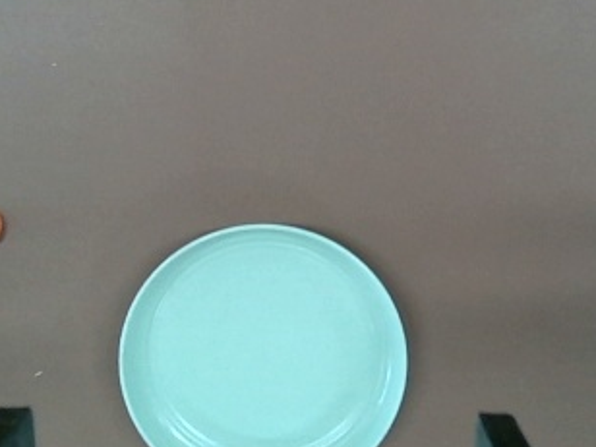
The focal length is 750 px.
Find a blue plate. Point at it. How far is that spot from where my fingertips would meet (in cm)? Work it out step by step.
Where the fingertips would meet: at (261, 430), depth ≈ 16.4 cm
Blue plate: at (264, 357), depth ≈ 53.1 cm
Forward = object depth − fingertip depth = 53.1 − 16.4 = 36.7 cm
Right of the fingertips ≈ -2.2 cm
Down from the fingertips ≈ 8.2 cm
Distance = √(forward² + right² + down²) = √(36.7² + (-2.2)² + 8.2²) = 37.7 cm
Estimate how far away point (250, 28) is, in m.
0.512
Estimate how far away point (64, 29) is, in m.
0.512
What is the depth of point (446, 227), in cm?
52.7
